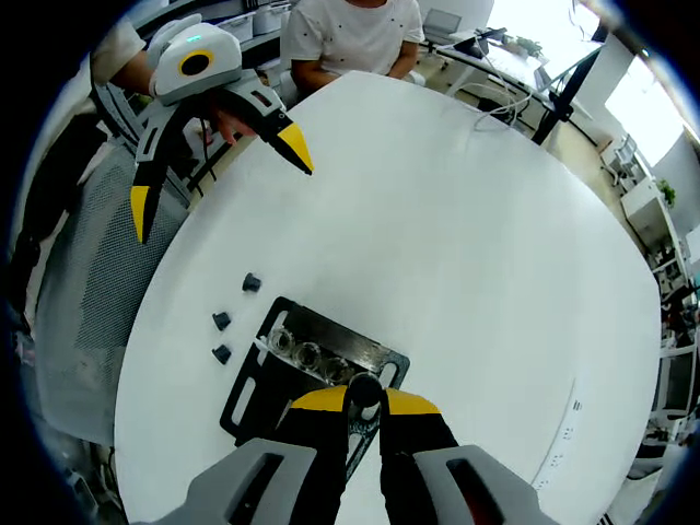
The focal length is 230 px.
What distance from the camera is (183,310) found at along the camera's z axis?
200 mm

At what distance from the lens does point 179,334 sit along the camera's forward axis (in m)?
0.191

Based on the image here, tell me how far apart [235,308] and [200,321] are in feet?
0.152

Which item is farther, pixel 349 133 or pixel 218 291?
pixel 349 133

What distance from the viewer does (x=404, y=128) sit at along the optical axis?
11.79 inches

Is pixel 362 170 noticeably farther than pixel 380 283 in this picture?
Yes

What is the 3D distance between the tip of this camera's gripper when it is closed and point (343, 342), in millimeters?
42

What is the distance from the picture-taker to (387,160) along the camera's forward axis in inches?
10.74

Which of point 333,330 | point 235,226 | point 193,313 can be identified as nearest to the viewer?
point 333,330

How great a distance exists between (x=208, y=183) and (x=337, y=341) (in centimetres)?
142.6

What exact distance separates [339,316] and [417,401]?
5.03 inches

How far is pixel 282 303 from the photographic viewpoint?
20.5cm

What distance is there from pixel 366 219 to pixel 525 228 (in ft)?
0.720

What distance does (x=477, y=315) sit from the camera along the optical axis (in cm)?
21.4

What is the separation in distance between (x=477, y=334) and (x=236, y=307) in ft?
0.794

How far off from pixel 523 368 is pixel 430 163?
28.0 cm

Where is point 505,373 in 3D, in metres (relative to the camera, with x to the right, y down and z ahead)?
(0.154, 0.102, 0.195)

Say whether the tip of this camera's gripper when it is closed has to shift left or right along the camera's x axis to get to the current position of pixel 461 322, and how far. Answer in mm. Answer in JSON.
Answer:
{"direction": "right", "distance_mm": 95}

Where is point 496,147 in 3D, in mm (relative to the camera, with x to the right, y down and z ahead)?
(237, -227, 308)

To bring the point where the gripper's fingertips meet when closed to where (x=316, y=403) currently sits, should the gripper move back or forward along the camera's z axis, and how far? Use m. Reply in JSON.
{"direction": "back", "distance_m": 0.038}

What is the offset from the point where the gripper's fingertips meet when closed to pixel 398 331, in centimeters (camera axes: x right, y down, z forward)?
(3.1, -1.1, 8.1)

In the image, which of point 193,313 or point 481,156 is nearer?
point 193,313

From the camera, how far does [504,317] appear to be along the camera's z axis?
0.214 m

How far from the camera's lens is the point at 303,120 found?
0.975 ft

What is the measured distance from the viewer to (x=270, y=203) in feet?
0.799

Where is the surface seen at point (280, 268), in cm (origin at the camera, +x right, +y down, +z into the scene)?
(-7.9, -0.8, 22.0)

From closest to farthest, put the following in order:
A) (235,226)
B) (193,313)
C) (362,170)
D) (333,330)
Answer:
(333,330), (193,313), (235,226), (362,170)
